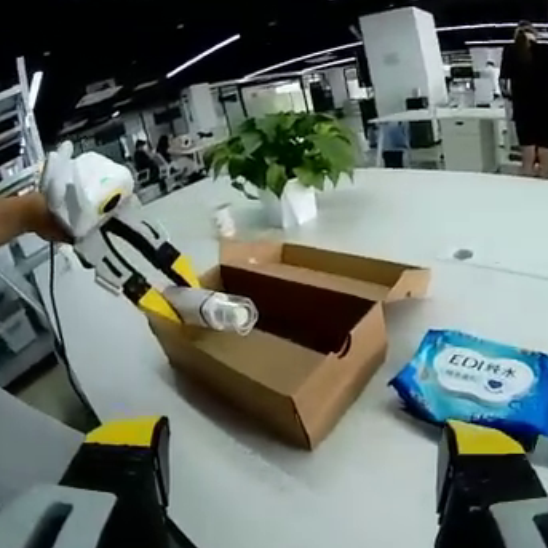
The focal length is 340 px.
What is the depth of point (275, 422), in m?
0.321
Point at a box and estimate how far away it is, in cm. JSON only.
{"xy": [296, 373], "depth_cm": 41.1}
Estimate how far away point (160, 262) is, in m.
0.326
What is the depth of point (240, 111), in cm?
563.5
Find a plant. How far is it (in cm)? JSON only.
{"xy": [275, 149], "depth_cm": 75.3}
